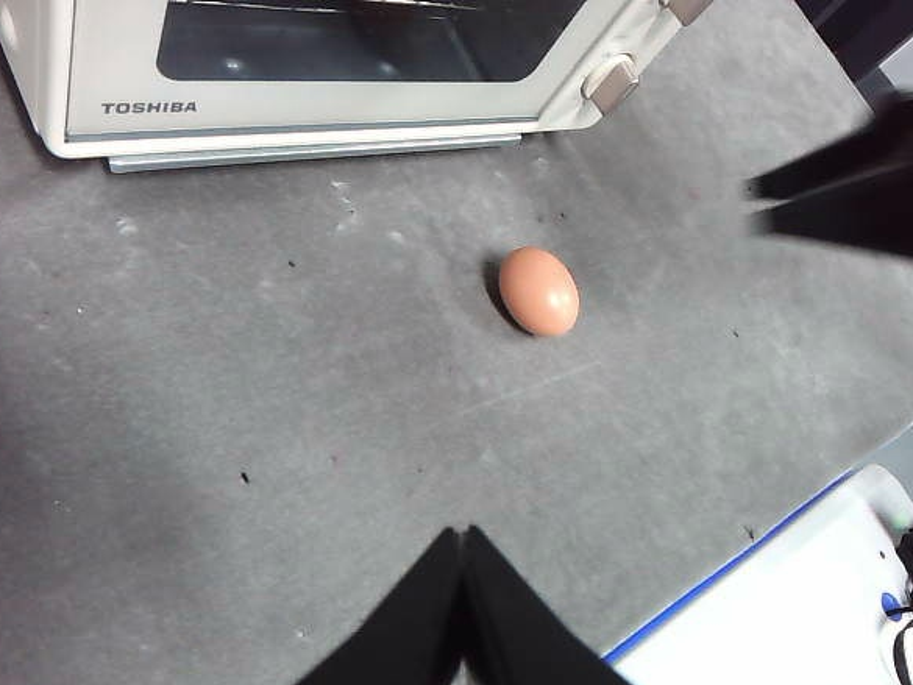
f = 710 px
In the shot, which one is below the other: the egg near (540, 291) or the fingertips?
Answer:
the fingertips
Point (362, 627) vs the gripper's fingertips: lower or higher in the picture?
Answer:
lower
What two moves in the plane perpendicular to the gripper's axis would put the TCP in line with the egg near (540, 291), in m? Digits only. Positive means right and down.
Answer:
0.046, 0.030
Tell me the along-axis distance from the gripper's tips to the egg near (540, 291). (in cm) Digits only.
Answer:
31.2
